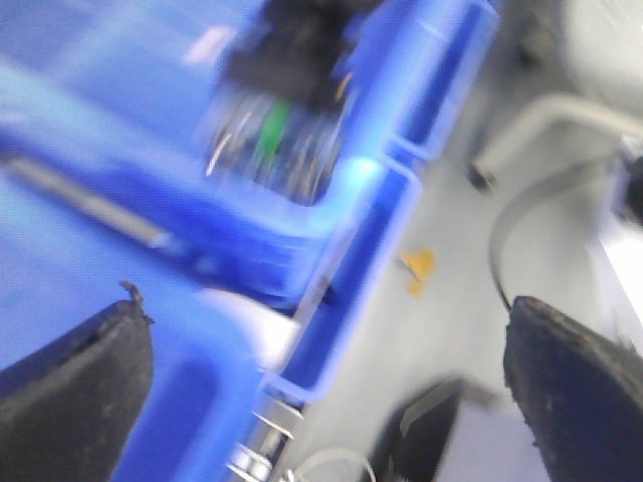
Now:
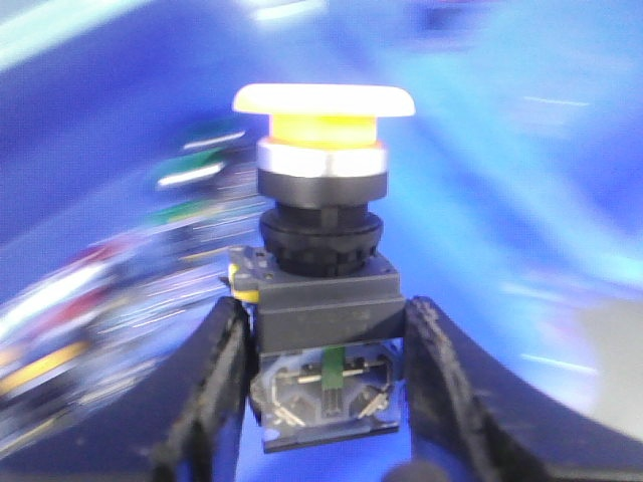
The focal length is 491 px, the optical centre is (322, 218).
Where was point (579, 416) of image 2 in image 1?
on the gripper
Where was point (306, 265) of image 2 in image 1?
moved
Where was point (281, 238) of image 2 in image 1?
moved
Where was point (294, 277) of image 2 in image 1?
moved
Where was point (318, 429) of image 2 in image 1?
moved
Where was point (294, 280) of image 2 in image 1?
moved
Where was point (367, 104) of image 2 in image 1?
moved
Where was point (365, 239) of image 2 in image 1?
moved
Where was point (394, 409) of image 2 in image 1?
moved
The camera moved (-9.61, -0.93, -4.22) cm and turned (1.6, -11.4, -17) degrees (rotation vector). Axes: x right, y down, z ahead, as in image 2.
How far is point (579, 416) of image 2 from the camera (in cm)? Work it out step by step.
In image 1: it moves with the camera, so can't triangulate
Depth by eye ~ 6.8 cm
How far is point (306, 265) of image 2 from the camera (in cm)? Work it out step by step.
In image 1: it moved, so can't triangulate
Depth by eye ~ 10.2 cm
